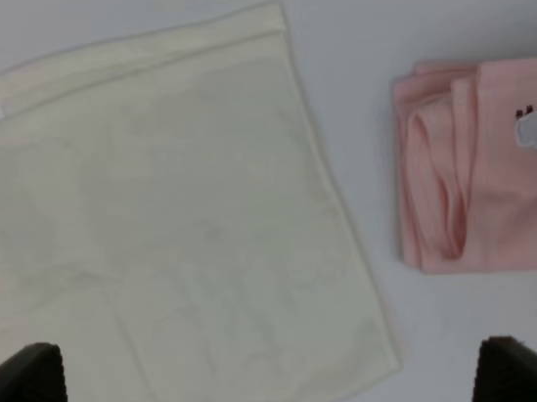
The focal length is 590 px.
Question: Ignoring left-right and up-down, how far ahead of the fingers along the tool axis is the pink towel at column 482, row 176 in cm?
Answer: 24.1 centimeters.

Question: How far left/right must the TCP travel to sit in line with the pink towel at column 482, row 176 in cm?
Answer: Right by 13.8 centimeters.

